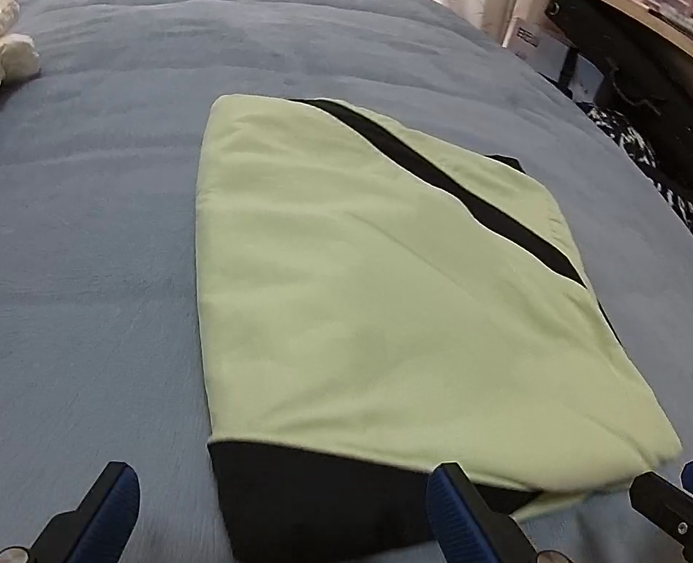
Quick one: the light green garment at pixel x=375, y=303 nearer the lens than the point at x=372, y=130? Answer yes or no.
yes
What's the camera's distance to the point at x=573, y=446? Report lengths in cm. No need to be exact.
Around 17 cm.
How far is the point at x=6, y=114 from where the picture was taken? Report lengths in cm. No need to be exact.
About 30 cm.
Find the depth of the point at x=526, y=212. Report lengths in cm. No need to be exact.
It's roughly 31 cm from the lens.
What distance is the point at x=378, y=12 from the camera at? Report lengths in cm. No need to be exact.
It's about 76 cm away.
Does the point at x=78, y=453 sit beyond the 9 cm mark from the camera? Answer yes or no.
yes
